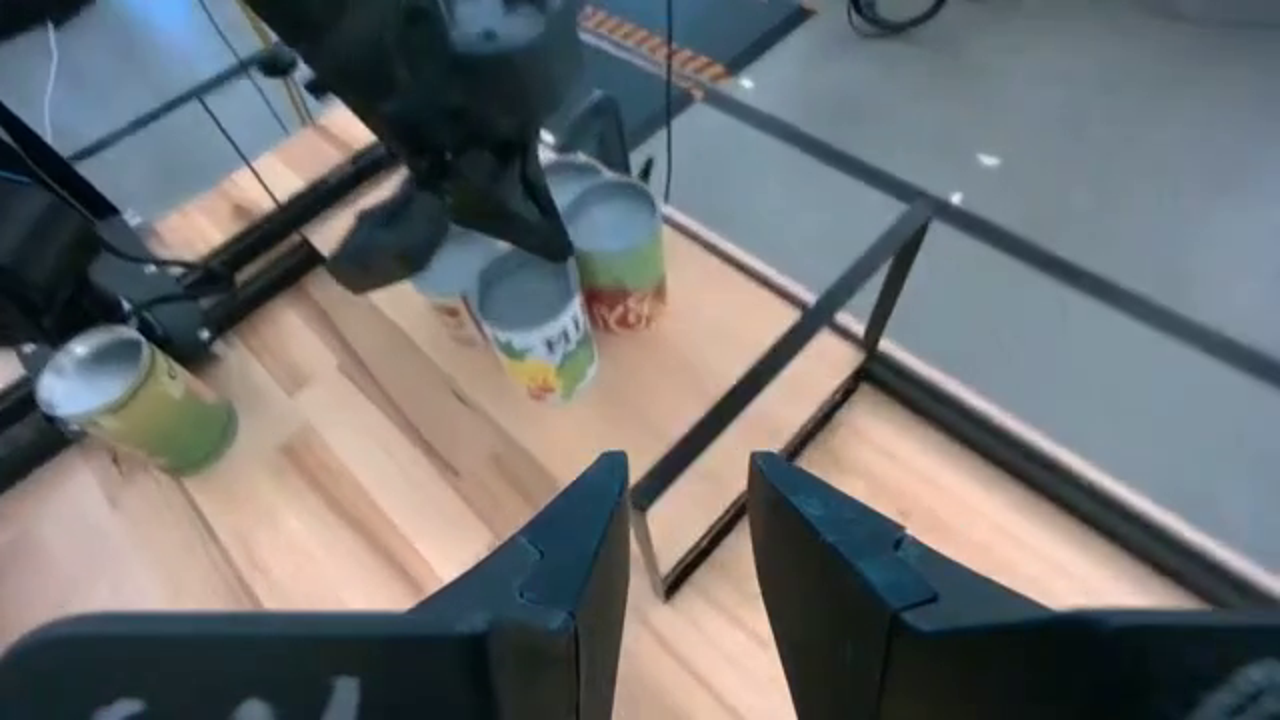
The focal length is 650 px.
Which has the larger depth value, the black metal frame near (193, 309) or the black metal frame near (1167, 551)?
It would be the black metal frame near (193, 309).
